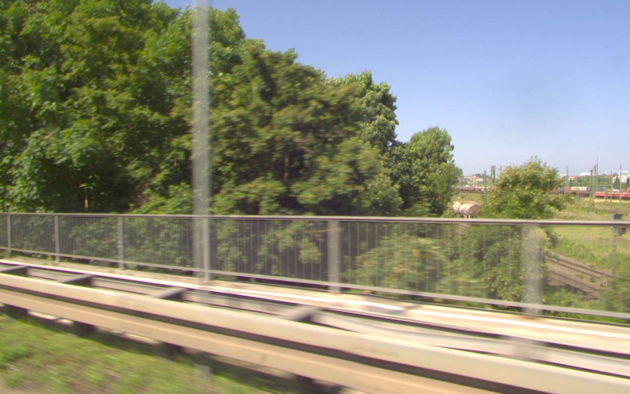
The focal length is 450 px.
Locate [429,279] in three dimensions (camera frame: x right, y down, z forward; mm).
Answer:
(2440, 1690, 9608)

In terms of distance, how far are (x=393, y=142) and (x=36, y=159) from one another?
3758 centimetres

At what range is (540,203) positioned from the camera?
2956 centimetres

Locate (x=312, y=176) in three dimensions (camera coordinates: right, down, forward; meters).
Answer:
(-0.05, -0.49, 11.20)

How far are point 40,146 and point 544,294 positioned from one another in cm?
2816

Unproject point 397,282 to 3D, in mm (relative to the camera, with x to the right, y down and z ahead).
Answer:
(1975, 1954, 10751)

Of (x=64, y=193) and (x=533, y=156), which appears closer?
(x=64, y=193)

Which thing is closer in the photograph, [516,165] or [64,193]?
[64,193]

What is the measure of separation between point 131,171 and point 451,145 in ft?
184

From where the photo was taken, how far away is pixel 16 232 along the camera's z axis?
11194 mm

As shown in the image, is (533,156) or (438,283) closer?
(438,283)

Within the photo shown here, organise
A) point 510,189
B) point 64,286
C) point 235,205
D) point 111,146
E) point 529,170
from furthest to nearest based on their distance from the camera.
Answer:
1. point 510,189
2. point 529,170
3. point 111,146
4. point 235,205
5. point 64,286

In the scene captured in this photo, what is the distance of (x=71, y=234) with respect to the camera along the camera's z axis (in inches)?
433

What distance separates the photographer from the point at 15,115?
12035mm

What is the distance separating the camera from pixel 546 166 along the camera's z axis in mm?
32608

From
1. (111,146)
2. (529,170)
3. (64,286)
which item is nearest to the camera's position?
(64,286)

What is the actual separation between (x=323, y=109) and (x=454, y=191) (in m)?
47.9

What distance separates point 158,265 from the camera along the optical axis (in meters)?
9.66

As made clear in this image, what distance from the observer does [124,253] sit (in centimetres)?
862

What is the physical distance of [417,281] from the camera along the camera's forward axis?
889cm

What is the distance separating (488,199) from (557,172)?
5396 mm

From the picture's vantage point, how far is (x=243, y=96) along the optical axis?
14.8 meters

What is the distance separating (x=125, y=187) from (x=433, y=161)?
5300cm
